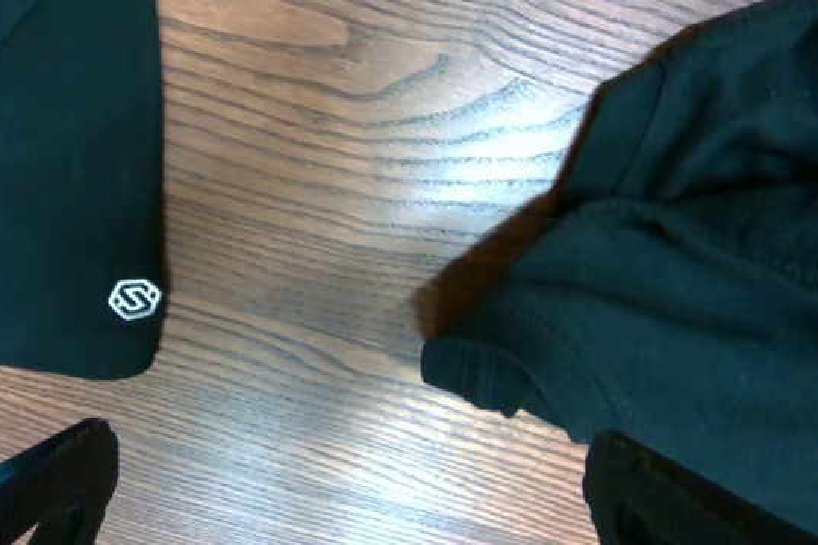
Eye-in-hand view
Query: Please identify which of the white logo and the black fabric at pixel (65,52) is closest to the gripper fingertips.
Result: the white logo
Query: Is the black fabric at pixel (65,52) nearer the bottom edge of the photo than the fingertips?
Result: no
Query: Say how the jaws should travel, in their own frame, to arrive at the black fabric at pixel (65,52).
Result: left: 11.1 cm / up: 6.7 cm / forward: 13.4 cm
